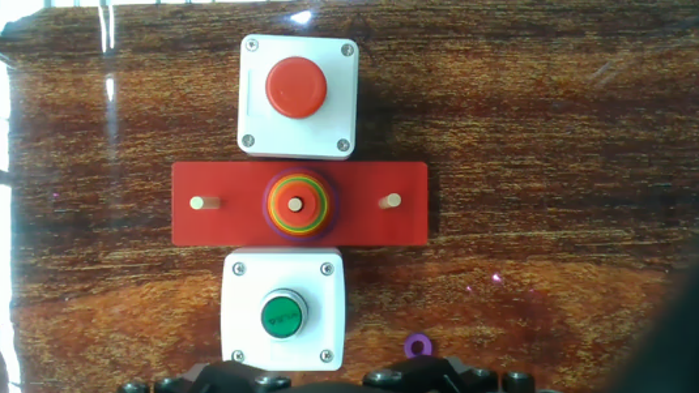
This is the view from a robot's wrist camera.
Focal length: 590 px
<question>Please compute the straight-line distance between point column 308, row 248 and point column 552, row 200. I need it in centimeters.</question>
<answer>roughly 18.2 cm</answer>
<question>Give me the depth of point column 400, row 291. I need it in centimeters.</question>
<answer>It's about 42.8 cm away.</answer>
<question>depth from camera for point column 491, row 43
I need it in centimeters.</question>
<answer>I'd estimate 43.2 cm.</answer>
